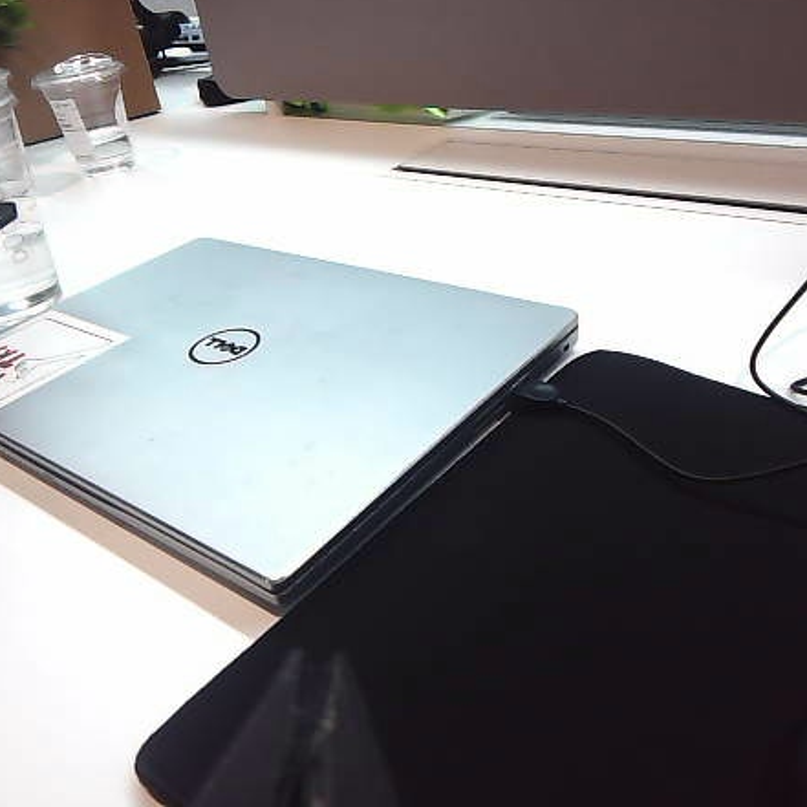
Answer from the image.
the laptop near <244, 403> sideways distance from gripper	0.073 m left
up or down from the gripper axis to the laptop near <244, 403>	down
